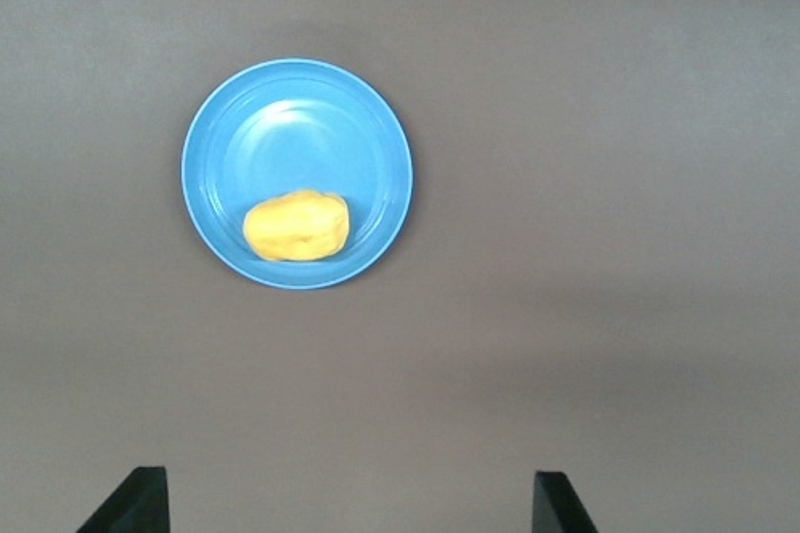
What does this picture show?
A lumpy yellow object sits on a round blue plate on a plain grey-brown surface, with two dark gripper fingers at the bottom edge.
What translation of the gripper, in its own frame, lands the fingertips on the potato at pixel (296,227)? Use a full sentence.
The displacement from the fingertips to the potato at pixel (296,227) in the end-effector frame is 7.0 cm to the left, 4.4 cm up and 36.1 cm forward.
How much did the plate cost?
Can't tell from the photo.
